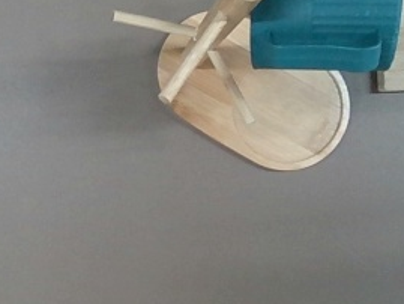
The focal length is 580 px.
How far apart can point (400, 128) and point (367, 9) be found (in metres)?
0.31

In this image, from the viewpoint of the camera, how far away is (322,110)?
66.7cm

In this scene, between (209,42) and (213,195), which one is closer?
(209,42)

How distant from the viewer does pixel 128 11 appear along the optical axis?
25.37 inches

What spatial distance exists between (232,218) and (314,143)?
0.12 m

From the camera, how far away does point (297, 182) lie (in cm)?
67.2

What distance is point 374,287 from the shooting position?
0.68 meters

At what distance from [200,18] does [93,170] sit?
20.3 cm

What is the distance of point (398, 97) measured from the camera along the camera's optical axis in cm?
68.8

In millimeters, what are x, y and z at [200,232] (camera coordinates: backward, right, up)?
(-656, -3, -90)

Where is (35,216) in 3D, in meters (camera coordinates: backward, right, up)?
(-0.629, -0.185, -0.071)

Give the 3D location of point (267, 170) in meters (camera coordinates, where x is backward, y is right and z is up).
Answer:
(-0.667, 0.071, -0.021)

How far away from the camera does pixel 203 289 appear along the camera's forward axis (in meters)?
0.66

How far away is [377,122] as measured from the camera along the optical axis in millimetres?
684

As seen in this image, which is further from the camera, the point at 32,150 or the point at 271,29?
the point at 32,150

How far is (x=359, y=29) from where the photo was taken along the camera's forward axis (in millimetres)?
404

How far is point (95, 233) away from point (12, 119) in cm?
15.7

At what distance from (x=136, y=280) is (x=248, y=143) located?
0.20m

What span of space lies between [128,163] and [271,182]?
0.525ft

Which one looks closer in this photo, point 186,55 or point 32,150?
point 186,55

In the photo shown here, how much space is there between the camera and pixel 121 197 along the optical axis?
64.3 cm
